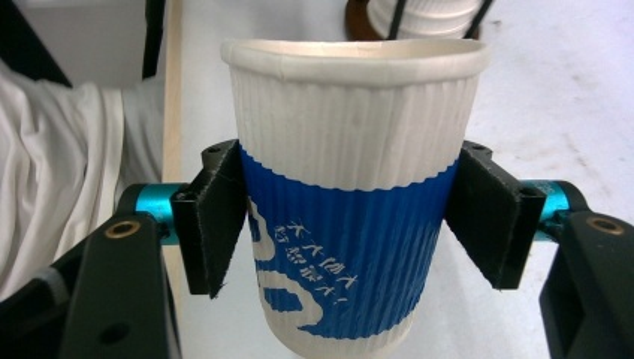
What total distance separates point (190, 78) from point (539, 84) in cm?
25.8

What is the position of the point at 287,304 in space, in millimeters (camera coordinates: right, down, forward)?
(-8, 37, 95)

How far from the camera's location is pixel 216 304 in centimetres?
17.1

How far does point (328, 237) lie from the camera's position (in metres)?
0.080

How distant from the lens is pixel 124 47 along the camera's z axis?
108.1cm

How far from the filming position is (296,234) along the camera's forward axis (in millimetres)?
82

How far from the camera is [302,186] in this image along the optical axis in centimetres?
7.5

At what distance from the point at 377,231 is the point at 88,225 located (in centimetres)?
25.7

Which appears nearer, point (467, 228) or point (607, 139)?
point (467, 228)

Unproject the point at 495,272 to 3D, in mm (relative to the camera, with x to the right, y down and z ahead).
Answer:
(45, 24, 81)

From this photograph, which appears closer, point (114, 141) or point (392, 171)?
point (392, 171)

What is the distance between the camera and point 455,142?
78mm

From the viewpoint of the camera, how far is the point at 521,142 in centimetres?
21.7

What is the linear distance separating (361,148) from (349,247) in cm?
2.7

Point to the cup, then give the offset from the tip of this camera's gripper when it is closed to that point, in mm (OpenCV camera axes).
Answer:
(352,225), offset (-1, 3, -35)

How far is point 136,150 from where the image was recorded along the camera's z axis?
1.012ft

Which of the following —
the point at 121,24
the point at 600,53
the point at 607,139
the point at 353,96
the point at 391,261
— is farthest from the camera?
the point at 121,24

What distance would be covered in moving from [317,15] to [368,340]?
25.2 cm
